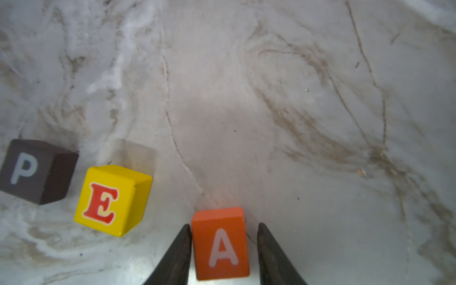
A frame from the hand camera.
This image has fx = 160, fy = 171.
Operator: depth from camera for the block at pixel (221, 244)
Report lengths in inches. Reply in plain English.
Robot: The camera sees the block at pixel (221, 244) at a depth of 3.3 inches.
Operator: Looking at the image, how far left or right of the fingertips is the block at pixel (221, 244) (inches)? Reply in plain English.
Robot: The arm's lateral step to align the jaws with the block at pixel (221, 244) is 0.1 inches to the left.
